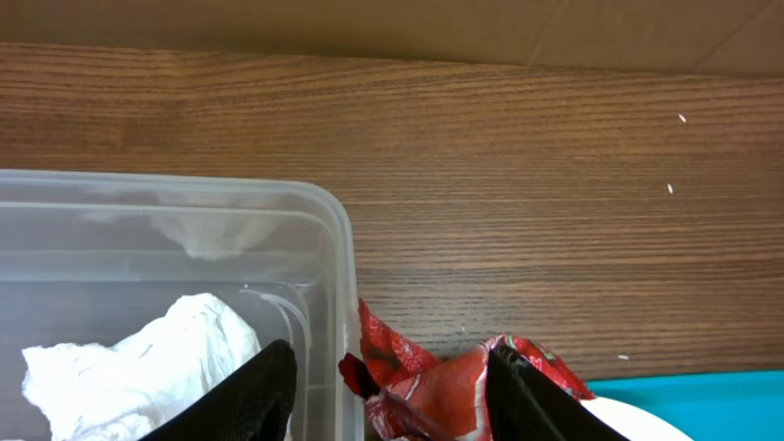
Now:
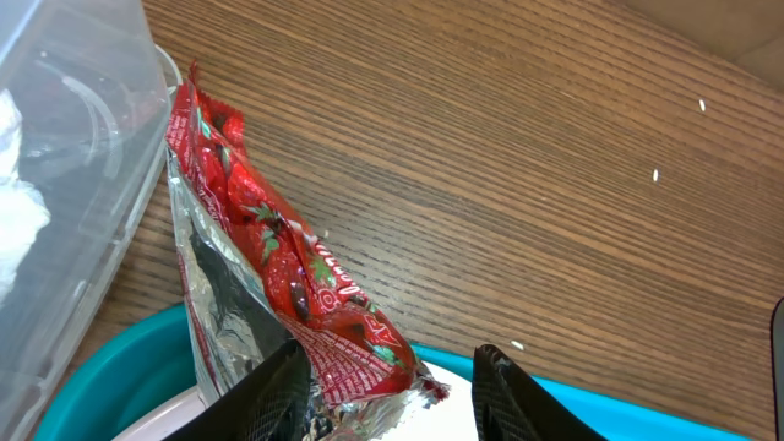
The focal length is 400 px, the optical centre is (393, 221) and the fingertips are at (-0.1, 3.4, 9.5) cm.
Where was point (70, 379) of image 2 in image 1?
out of view
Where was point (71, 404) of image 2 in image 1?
out of view
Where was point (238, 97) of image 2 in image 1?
[370, 259]
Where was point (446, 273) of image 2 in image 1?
[551, 324]
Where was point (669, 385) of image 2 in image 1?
[752, 345]
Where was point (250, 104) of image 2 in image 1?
[380, 261]
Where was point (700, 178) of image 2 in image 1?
[705, 175]
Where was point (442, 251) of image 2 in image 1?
[542, 310]
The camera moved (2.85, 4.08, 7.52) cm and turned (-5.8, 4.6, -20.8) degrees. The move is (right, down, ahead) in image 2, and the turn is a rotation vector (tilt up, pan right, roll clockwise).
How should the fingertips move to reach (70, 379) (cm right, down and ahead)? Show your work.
Match in image 1: out of view, so can't triangulate
Estimated depth ≈ 11.5 cm
Right of the camera = (x − centre x) × depth / focal length = (70 − 393) × 11.5 / 400 = -9.3 cm
Down from the camera = (y − centre y) × depth / focal length = (379 − 221) × 11.5 / 400 = 4.5 cm
Offset = (right, down, depth) − fingertips = (-9.3, 4.5, 11.5) − (-0.1, 3.4, 9.5) = (-9.2, 1.1, 2.0) cm
Would closing now pinch that exact spot? no
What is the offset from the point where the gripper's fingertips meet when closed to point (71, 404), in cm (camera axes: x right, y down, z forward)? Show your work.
Match in image 1: out of view, so can't triangulate
Estimated depth ≈ 11.4 cm
Right of the camera = (x − centre x) × depth / focal length = (71 − 393) × 11.4 / 400 = -9.2 cm
Down from the camera = (y − centre y) × depth / focal length = (404 − 221) × 11.4 / 400 = 5.2 cm
Offset = (right, down, depth) − fingertips = (-9.2, 5.2, 11.4) − (-0.1, 3.4, 9.5) = (-9.1, 1.8, 1.9) cm
Would closing now pinch that exact spot? no
